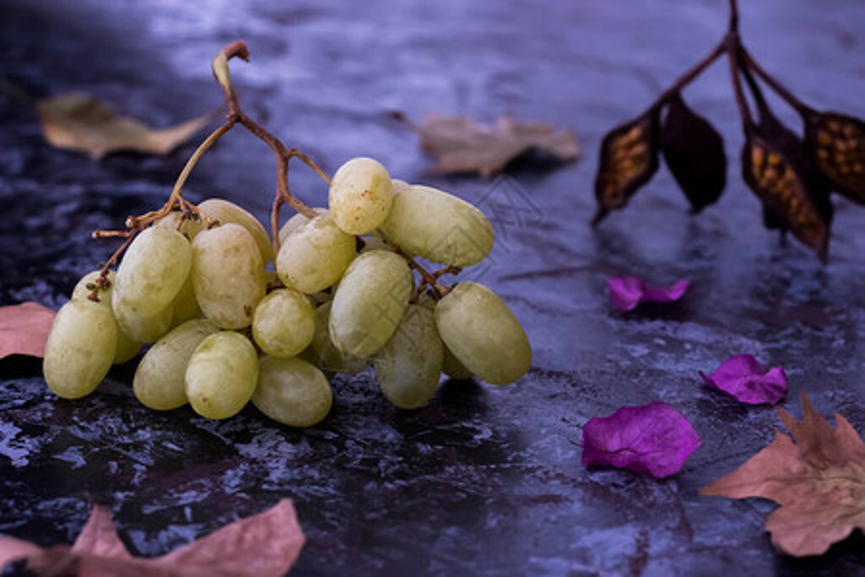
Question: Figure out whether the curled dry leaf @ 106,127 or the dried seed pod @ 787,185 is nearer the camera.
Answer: The dried seed pod

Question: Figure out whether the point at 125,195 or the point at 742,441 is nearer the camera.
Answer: The point at 742,441

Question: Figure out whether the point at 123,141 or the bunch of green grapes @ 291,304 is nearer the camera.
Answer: The bunch of green grapes @ 291,304

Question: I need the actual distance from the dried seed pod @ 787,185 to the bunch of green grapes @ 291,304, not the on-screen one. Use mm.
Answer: 185 millimeters

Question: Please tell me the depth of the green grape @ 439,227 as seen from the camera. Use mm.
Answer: 383 millimeters

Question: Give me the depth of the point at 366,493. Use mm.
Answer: 365 millimeters

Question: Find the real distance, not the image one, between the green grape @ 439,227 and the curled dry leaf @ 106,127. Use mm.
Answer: 270 millimeters

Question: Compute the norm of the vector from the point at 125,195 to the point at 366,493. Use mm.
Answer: 224 millimeters

